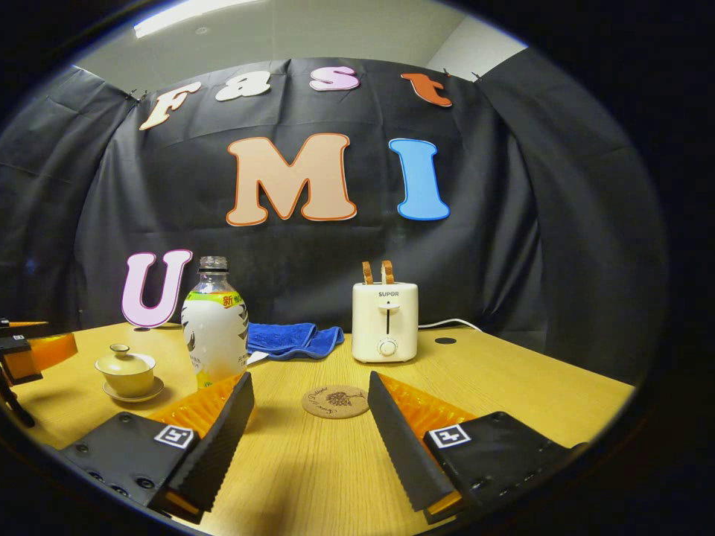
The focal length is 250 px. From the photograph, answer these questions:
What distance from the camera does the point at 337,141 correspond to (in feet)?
2.005

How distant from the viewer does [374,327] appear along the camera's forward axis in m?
0.421

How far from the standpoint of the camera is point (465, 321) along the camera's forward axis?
25.38 inches

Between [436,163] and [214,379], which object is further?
[436,163]

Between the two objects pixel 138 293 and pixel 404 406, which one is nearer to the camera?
pixel 404 406

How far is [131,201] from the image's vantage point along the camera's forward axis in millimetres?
518

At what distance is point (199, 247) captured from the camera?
1.885ft

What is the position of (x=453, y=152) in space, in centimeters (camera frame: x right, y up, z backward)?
(32.5, 41.3, -64.1)

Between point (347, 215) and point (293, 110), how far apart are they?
445mm

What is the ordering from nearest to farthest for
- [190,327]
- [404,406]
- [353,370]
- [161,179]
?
[404,406]
[190,327]
[353,370]
[161,179]

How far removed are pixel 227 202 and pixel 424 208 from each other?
1.828 ft

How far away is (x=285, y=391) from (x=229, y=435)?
0.257 meters

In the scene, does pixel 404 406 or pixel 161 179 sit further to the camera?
pixel 161 179

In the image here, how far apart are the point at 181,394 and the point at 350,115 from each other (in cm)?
87.7

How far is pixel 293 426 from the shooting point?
20.7 centimetres

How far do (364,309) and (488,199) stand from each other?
0.542 meters

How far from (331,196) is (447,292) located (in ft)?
1.436

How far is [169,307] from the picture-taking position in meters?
0.542

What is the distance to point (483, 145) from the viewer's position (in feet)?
2.024

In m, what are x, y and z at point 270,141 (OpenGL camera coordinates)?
(-0.240, 0.436, -0.588)

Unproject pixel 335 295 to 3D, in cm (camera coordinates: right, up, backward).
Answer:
(-5.9, -8.4, -64.7)

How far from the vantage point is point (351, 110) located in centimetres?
61.2

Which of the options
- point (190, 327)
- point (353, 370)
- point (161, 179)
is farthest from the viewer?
point (161, 179)
